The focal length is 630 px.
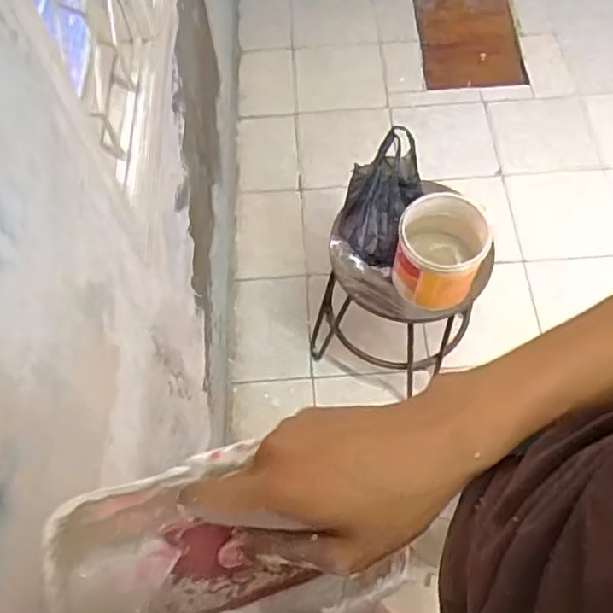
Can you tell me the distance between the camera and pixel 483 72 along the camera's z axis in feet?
6.863

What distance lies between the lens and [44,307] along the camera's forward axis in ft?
1.962

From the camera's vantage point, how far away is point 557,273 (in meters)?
1.728

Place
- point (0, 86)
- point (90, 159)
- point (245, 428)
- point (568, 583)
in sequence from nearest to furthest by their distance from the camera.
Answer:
1. point (568, 583)
2. point (0, 86)
3. point (90, 159)
4. point (245, 428)

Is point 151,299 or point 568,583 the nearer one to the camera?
point 568,583

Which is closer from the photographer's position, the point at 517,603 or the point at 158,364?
the point at 517,603

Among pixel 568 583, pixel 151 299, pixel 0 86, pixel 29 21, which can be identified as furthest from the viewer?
pixel 151 299

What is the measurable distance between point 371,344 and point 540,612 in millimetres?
1239

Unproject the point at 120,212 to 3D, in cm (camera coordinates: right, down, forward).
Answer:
(-25.2, -12.8, 86.1)

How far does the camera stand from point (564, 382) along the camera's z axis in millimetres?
329

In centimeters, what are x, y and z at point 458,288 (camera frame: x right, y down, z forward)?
(27.4, -3.2, 114.7)

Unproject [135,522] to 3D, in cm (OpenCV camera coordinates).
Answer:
(-10.2, 12.8, 37.8)

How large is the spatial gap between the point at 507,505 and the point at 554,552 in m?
0.070

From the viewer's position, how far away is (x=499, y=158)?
1880mm

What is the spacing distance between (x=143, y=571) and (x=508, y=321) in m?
1.490

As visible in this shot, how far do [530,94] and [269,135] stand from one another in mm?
845

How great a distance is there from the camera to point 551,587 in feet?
1.155

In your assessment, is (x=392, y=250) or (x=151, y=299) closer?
(x=151, y=299)

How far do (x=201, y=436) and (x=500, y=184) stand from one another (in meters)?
1.146

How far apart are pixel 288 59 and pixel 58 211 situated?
5.741 feet

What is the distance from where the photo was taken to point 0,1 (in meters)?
0.549

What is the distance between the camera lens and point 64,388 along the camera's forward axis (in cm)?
64.1

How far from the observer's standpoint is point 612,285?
5.729 ft
